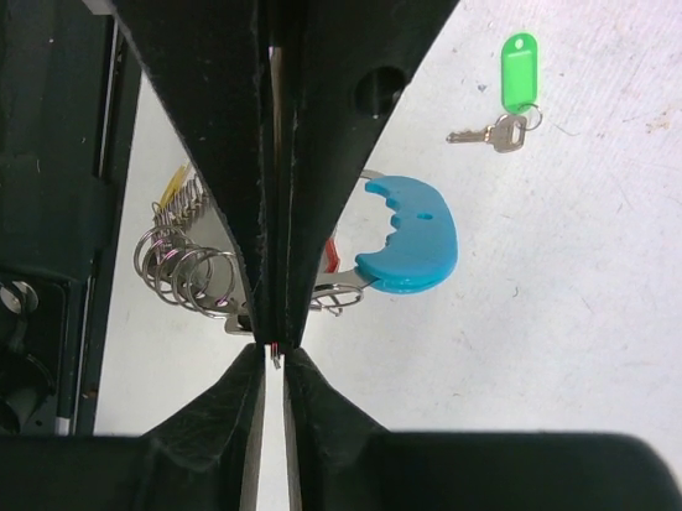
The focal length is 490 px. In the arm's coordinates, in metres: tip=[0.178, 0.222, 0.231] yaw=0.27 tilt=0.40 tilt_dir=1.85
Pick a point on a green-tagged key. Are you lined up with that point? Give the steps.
Green-tagged key: at (499, 131)
Where the gripper would land: (279, 180)
Error right in the image ≈ 0.153 m
Error up in the image ≈ 0.035 m
Image right, in the arm's axes = (cos(yaw), sin(yaw)) = (cos(0.27), sin(0.27)) = (0.964, 0.267)
Image up, in the arm's axes = (-sin(yaw), cos(yaw)) = (-0.267, 0.964)
Move = error right * image right + error up * image up = 0.153 * (0.964, 0.267) + 0.035 * (-0.267, 0.964) = (0.138, 0.075) m
Goal = tip + move = (0.178, 0.222) + (0.138, 0.075) = (0.316, 0.297) m
Distance to move = sqrt(0.138^2 + 0.075^2) = 0.157 m
Lined up (within 0.02 m)? 0.157 >= 0.02, so no
